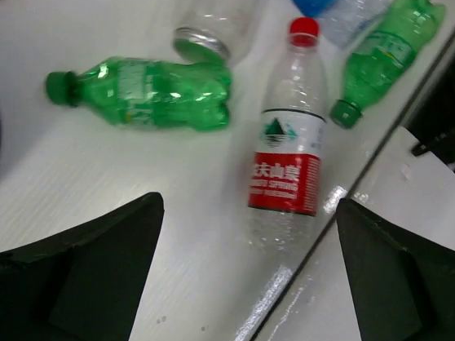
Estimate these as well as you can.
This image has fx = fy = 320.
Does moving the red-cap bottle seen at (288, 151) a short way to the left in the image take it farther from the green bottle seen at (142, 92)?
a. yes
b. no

b

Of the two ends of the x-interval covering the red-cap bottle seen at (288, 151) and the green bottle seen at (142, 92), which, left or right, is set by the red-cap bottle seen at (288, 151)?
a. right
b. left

a

